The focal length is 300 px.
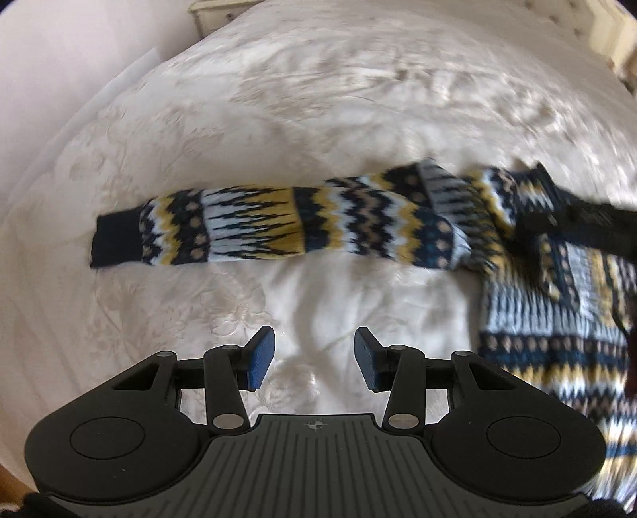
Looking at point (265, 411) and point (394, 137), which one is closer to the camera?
point (265, 411)

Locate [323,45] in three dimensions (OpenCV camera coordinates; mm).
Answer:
(15, -422, 452)

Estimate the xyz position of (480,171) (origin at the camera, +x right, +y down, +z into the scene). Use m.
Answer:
(0.197, -0.113, 0.301)

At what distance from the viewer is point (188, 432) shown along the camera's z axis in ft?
0.178

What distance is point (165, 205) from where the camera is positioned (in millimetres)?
272

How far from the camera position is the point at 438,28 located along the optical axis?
0.520m

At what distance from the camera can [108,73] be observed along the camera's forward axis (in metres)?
0.790

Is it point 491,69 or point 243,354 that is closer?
point 243,354

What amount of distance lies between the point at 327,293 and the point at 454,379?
0.176 m

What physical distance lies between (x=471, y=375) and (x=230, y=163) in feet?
1.054

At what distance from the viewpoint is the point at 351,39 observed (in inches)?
18.37

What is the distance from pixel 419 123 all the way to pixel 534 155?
0.612ft

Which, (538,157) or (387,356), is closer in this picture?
(387,356)

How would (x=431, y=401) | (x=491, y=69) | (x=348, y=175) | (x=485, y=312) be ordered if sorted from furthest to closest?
1. (x=491, y=69)
2. (x=348, y=175)
3. (x=485, y=312)
4. (x=431, y=401)

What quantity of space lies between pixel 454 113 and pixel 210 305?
405 mm

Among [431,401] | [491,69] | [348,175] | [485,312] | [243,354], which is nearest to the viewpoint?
[243,354]

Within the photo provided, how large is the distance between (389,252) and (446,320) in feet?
0.265

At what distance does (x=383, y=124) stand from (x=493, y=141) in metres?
0.161

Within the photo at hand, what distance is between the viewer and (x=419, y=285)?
10.04 inches

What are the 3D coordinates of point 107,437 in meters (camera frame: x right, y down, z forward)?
(-0.047, 0.039, 0.046)

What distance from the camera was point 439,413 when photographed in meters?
0.200

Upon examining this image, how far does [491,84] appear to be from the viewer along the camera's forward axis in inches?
15.91

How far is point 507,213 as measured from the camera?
279mm
